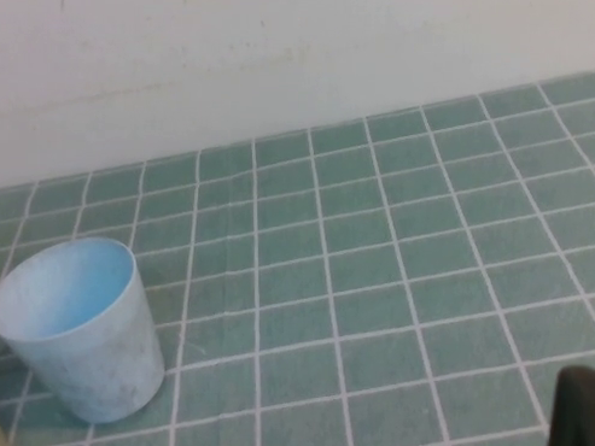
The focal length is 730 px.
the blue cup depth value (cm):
35
